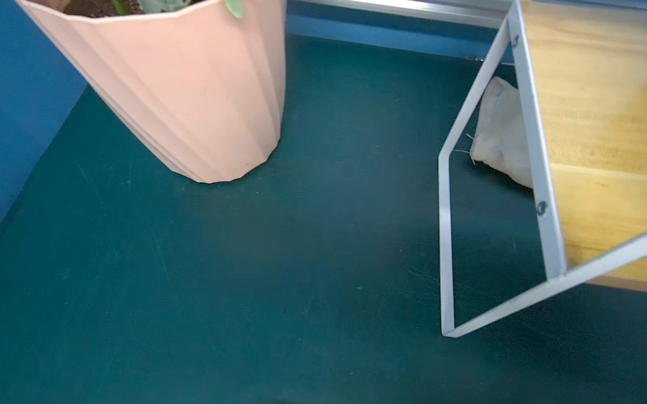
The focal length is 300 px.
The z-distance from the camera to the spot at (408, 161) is thirty-five centimetres.
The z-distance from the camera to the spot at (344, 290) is twenty-eight centimetres.
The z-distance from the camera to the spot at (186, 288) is twenty-eight centimetres.
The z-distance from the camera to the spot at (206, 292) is twenty-eight centimetres.
